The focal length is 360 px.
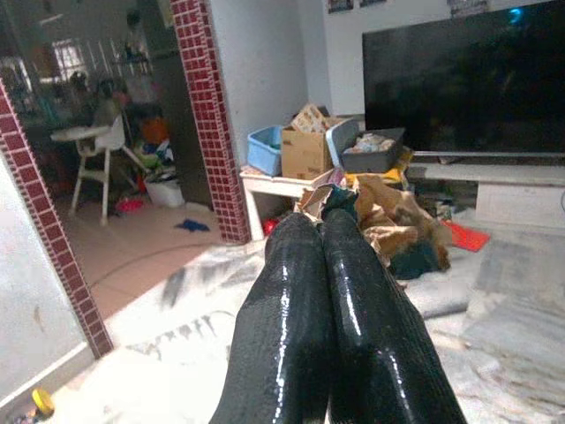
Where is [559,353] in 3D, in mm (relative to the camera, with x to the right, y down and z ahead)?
(860, 444, 1100)

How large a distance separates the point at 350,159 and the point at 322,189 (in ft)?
5.022

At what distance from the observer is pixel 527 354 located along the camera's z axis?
1.110 meters

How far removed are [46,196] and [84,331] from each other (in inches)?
19.50

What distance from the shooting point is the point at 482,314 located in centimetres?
128.5

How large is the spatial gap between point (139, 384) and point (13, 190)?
73.1cm

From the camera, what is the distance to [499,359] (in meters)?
1.102

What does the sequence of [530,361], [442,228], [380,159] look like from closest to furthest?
1. [442,228]
2. [530,361]
3. [380,159]

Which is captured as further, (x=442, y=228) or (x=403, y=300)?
(x=442, y=228)

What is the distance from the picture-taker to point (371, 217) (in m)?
0.116

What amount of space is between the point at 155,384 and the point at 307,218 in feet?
4.246

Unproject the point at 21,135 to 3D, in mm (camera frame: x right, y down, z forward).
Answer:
(-772, -222, 1057)

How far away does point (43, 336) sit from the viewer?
1.166 m

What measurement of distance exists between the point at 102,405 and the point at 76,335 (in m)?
0.265

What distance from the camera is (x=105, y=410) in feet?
3.639

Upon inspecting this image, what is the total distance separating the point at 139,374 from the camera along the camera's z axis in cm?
122.1

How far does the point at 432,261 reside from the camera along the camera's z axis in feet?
0.399

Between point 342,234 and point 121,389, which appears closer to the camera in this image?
point 342,234

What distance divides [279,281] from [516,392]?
1256mm

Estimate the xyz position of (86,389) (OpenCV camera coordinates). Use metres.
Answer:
(-0.652, 0.601, 1.190)

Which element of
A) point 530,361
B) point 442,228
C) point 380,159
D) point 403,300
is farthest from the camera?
point 380,159

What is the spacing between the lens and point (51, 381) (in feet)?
3.896

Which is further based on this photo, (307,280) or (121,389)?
(121,389)
